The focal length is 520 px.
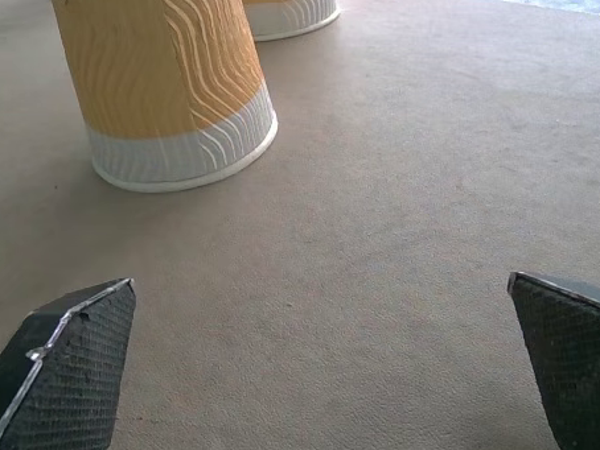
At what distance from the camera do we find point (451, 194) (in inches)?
6.15

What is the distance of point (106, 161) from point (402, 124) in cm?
10.6

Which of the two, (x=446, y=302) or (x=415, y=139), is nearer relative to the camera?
(x=446, y=302)

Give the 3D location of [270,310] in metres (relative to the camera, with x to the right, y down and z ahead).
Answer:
(-0.007, 0.021, 0.128)

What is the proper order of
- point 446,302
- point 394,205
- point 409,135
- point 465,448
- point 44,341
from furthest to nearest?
1. point 409,135
2. point 394,205
3. point 446,302
4. point 465,448
5. point 44,341

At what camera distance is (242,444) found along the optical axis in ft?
0.334

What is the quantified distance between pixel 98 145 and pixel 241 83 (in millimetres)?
54

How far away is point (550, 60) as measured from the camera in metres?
0.219

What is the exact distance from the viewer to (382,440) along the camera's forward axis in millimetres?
100

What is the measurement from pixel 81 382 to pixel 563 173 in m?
0.144

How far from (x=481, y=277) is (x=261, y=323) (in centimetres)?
5.5

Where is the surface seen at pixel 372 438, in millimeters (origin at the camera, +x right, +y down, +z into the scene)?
(14, 41, 100)

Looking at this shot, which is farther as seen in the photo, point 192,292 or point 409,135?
point 409,135

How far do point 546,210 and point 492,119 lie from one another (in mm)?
53

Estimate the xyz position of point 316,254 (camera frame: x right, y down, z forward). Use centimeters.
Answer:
(0.5, 0.8, 14.3)

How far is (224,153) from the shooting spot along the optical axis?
0.577 ft

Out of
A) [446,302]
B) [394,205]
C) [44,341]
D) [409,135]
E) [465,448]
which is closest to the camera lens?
[44,341]

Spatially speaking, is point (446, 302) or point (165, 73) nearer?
point (446, 302)

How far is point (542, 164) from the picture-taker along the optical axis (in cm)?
16.3

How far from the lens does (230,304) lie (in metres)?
0.131

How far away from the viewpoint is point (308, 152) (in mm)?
185

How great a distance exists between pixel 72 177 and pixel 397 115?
4.79 inches

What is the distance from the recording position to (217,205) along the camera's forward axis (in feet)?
0.545
